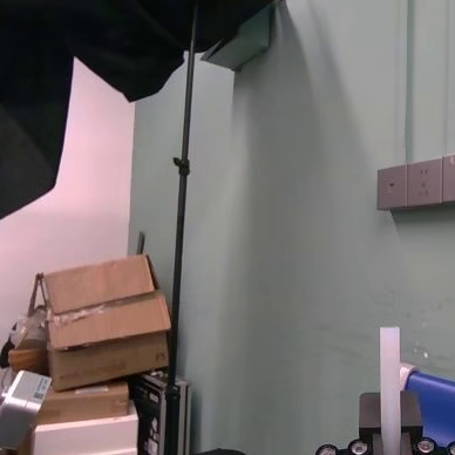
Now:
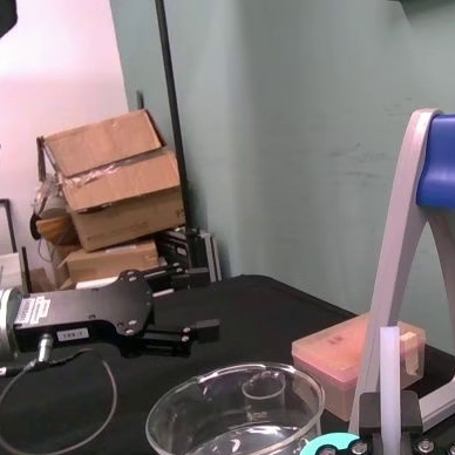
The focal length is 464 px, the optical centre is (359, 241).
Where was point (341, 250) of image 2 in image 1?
[318, 421]
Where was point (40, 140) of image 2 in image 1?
[39, 276]
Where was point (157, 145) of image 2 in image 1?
[150, 289]
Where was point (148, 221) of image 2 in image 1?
[126, 362]
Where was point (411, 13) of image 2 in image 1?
[399, 223]
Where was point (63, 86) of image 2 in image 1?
[71, 220]
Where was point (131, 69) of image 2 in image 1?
[139, 212]
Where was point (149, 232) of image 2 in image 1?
[124, 374]
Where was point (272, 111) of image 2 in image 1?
[267, 278]
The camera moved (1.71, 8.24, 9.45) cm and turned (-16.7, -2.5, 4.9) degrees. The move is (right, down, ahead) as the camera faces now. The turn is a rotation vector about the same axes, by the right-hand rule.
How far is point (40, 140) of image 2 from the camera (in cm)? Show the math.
Same point in image 1: (39, 276)
Lens distortion: too large to triangulate
Estimated depth ≈ 157.8 cm
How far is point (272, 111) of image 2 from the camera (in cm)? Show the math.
Same point in image 1: (267, 278)
Lens distortion: small
Without the rotation = (267, 278) rotated by (16.7, 2.5, -4.9) degrees = (284, 149)
Disparity in y = 149 − 111 = 38 px
Pixels from centre = 149 − 241 = -92 px
Depth = (focal length × move down − pixels from centre × move ahead) ÷ disparity = (464 × 8.24 − (-92) × 9.45) ÷ 38 = (3823.36 − (-869.4)) ÷ 38 = 4692.76 ÷ 38 = 123.5 cm
